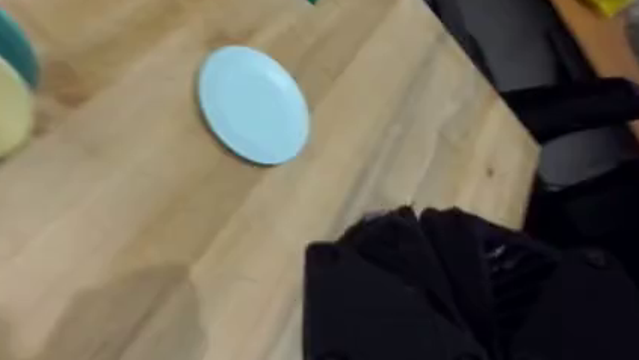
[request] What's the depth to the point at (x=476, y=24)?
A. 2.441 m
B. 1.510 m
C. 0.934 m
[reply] A.
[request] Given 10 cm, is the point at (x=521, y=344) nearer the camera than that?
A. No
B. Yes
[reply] A.
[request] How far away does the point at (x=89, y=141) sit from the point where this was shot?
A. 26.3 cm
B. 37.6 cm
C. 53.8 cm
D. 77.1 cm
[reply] B.
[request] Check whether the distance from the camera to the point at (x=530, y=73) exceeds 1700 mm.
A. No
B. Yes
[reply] B.
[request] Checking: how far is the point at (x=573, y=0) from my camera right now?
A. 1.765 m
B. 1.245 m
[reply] A.
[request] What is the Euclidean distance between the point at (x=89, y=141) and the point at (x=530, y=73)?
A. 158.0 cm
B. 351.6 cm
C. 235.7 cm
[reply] C.
